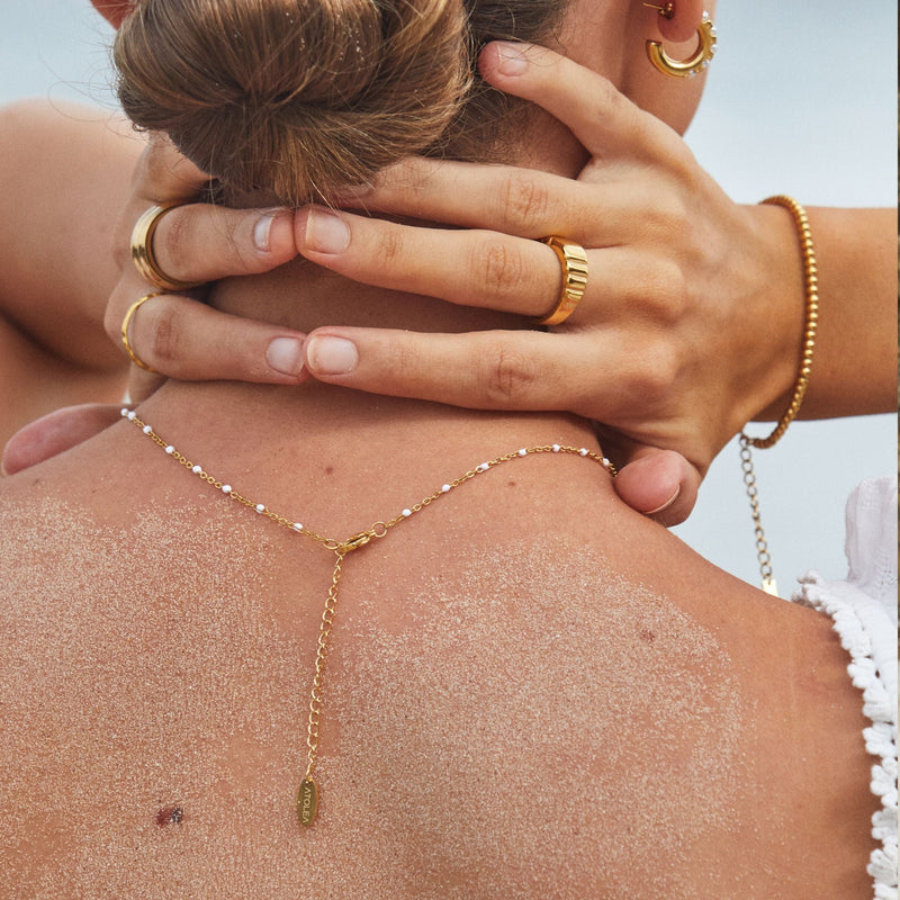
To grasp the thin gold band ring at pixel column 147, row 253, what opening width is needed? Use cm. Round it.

About 2 cm.

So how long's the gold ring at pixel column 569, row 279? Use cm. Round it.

Around 2 cm, longest side.

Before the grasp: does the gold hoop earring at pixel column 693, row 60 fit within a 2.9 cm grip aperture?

Yep.

